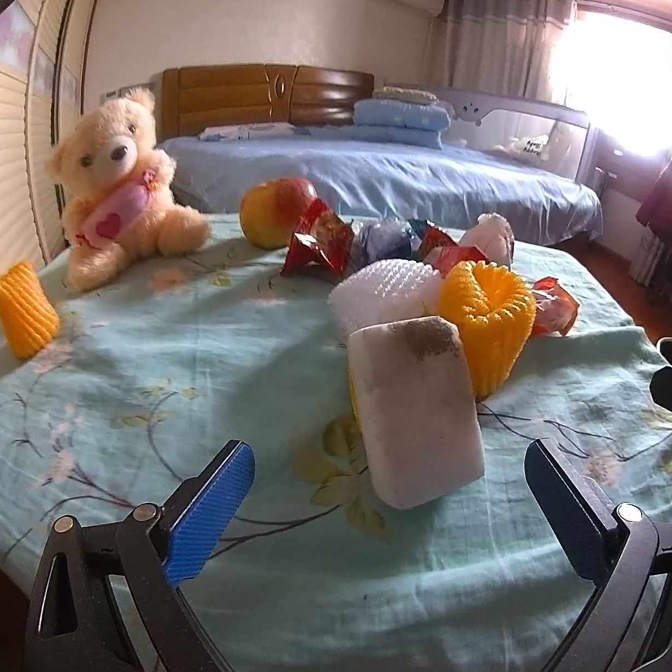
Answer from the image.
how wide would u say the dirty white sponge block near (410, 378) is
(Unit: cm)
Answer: About 5.1 cm across.
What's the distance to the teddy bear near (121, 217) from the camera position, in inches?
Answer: It's 9.8 in away.
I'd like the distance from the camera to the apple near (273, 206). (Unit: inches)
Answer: About 12.9 in from the camera.
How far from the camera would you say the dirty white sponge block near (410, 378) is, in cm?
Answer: That's 13.8 cm.
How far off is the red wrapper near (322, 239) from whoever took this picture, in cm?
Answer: 32.2 cm or so.
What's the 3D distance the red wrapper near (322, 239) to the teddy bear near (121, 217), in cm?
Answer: Around 22.2 cm.
